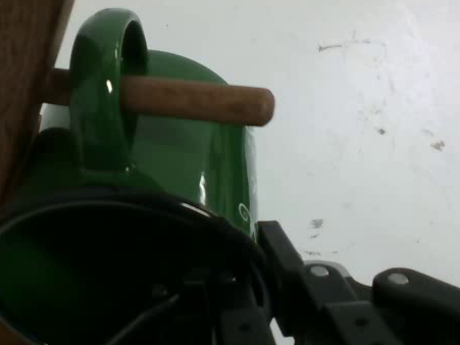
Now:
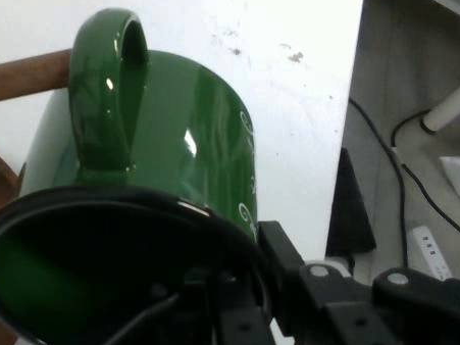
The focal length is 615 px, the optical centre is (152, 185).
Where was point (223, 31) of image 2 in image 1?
[370, 109]
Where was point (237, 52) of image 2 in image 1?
[382, 132]
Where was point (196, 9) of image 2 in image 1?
[345, 84]
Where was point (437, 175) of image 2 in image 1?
out of view
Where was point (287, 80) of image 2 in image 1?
[428, 166]
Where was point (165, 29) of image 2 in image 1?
[315, 99]
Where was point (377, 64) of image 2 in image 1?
hidden
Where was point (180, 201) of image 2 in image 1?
moved
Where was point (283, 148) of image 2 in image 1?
[422, 235]
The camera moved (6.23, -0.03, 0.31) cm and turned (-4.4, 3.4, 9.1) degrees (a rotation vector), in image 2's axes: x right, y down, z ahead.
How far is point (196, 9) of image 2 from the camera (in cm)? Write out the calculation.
Same point in image 1: (345, 84)
Lens distortion: small
Corrected for the turn = (345, 84) rotated by (4.4, -3.4, -9.1) degrees = (287, 10)
Parallax in x = 287 - 196 = 91 px
Pixels from centre = 287 - 152 = 135 px
Depth = (focal length * move right - pixels from centre * move ahead) / parallax = (615 * 6.23 - 135 * 0.31) / 91 = (3831.45 - 41.85) / 91 = 3789.6 / 91 = 41.6 cm
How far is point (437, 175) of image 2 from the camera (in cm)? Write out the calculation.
Same point in image 1: out of view, so can't triangulate
Depth: about 123.1 cm
